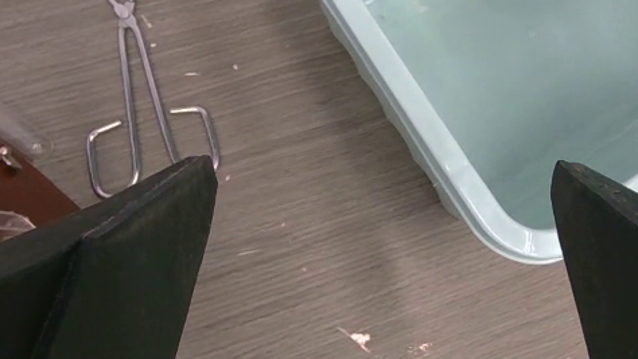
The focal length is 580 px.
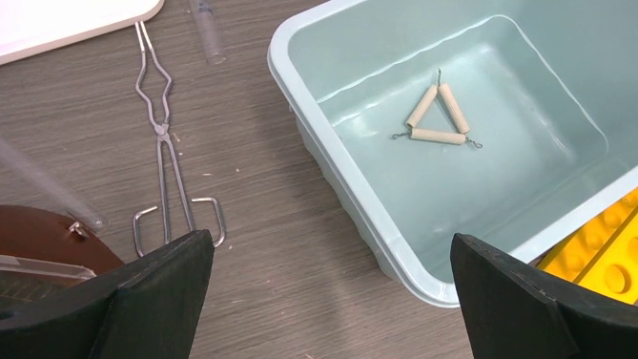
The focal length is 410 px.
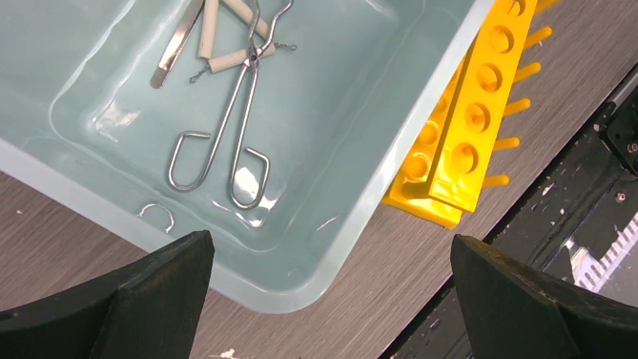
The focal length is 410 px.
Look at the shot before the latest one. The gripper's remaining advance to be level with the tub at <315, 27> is 0.180 m.
